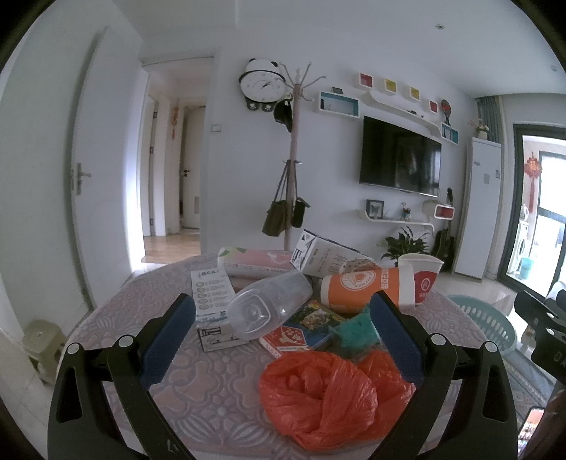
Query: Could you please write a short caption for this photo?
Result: Assorted packages on a table in a white-walled room
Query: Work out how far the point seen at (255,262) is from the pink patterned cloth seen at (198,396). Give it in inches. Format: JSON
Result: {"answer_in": 8.9}
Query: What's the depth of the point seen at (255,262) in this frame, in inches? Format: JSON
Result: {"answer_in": 13.5}
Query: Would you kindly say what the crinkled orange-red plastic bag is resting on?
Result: It is resting on the table with the patterned cover.
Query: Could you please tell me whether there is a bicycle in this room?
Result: No, there is no bicycle in view.
